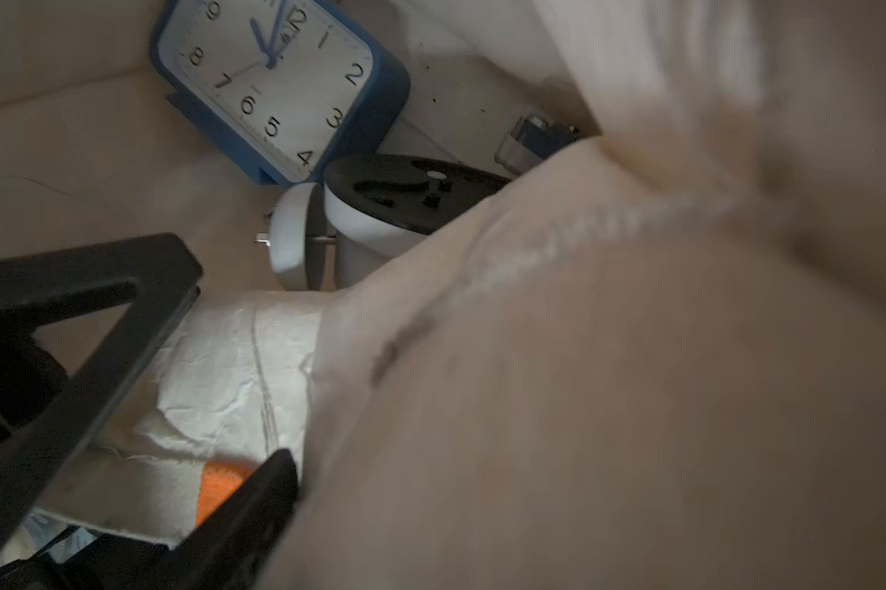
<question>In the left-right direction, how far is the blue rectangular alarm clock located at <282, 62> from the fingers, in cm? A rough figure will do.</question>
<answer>Left 11 cm.</answer>
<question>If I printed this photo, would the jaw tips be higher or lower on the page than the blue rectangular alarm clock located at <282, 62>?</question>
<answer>Lower.</answer>
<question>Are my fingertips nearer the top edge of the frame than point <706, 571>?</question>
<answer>Yes.</answer>
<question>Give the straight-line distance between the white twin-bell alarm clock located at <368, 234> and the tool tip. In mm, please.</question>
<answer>84 mm.</answer>
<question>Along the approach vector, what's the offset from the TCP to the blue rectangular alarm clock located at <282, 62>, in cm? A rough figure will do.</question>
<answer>20 cm.</answer>
